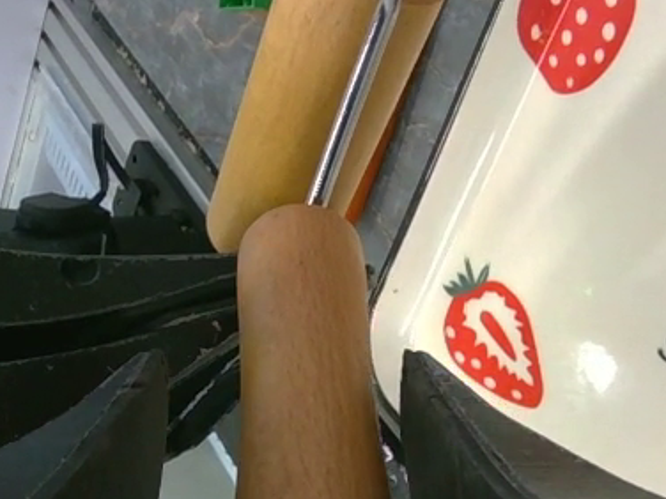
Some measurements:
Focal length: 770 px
depth gap the spot at pixel (36, 153) vs the spot at pixel (658, 368) = 16.4 inches
line length the spot at pixel (363, 345) to the spot at pixel (206, 0) = 16.0 inches
the spot at pixel (658, 368) → the spot at pixel (36, 153) length = 23.4 inches
less depth (the spot at pixel (110, 18) vs the spot at pixel (195, 16)) = the spot at pixel (195, 16)
camera depth of the spot at pixel (206, 0) = 19.6 inches
